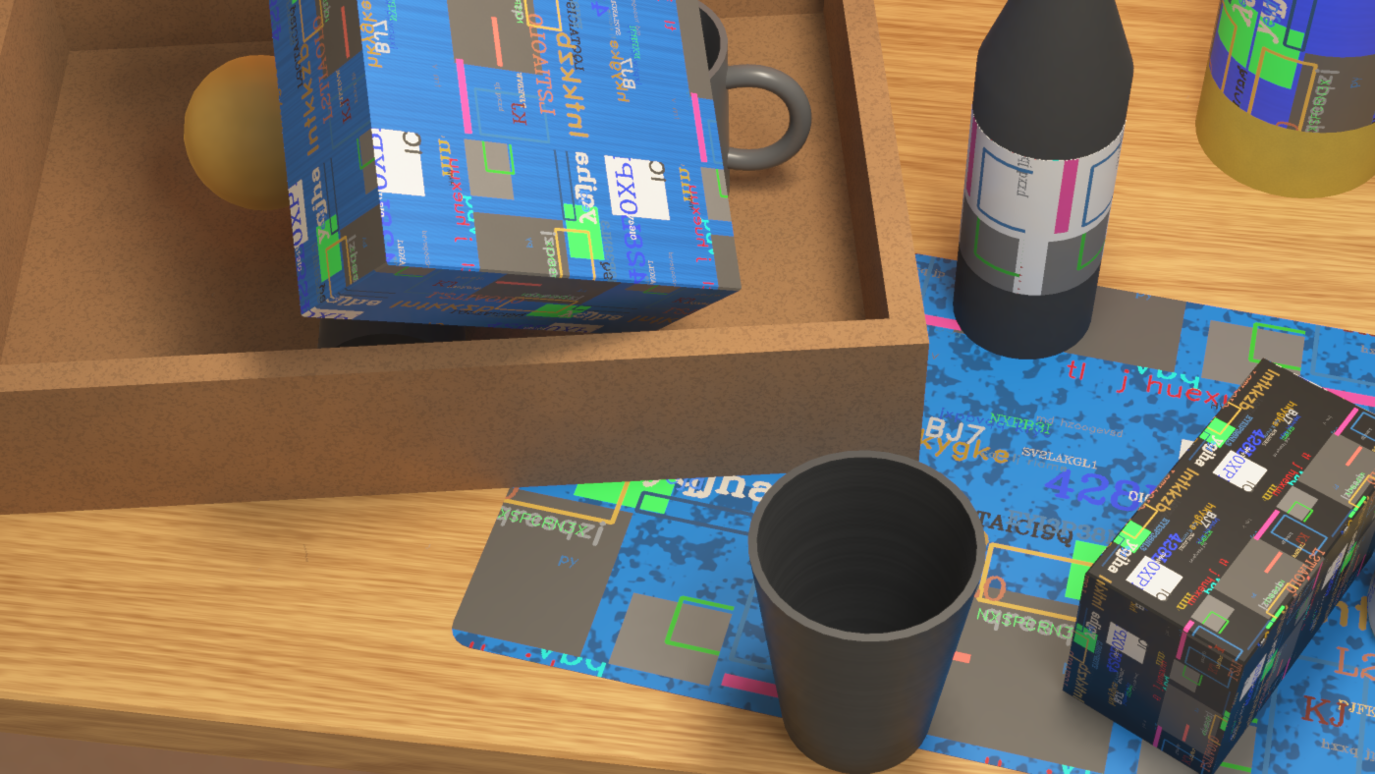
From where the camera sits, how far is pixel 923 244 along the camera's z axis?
95.0cm

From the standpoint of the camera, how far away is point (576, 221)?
2.548 ft

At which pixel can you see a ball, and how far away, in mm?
(240, 134), 886 mm

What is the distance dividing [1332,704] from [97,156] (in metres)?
0.60

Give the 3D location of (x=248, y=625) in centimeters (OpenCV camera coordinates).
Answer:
(-17.0, 9.2, 82.5)

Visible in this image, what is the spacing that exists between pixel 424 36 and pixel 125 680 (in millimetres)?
271

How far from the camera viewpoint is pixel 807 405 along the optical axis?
2.736 feet

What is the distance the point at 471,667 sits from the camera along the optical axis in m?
0.81

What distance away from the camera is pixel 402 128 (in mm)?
741

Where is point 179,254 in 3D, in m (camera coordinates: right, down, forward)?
(-0.228, -0.059, 0.953)

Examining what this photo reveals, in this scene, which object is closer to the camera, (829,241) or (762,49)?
(829,241)

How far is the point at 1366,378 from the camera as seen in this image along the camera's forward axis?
89.1cm

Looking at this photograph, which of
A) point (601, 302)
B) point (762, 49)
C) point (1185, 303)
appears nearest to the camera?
point (601, 302)

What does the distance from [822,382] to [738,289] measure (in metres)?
0.05

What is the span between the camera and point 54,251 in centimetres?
95.7

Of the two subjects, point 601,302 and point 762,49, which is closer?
point 601,302

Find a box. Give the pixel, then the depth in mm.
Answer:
(1228, 568), 736 mm

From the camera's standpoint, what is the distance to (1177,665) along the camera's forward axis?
73.6cm

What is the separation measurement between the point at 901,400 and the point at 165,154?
0.38 m
